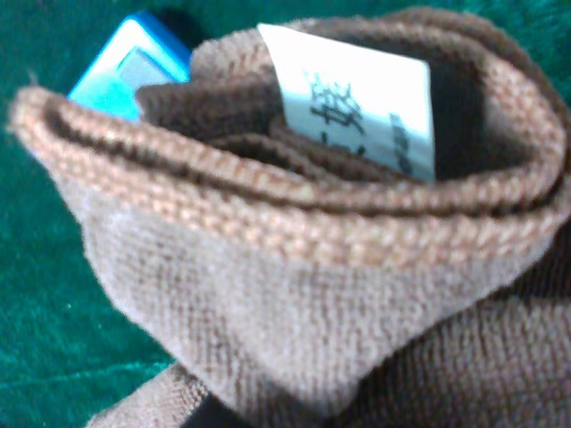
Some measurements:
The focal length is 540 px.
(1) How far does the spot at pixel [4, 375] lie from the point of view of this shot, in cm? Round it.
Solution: approximately 46 cm
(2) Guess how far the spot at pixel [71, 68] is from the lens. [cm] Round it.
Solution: approximately 32 cm
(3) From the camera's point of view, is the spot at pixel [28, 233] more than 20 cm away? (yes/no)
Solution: yes
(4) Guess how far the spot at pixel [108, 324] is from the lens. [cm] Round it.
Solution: approximately 41 cm
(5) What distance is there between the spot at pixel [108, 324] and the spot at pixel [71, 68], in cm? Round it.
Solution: approximately 19 cm
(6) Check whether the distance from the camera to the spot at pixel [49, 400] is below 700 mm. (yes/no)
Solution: yes
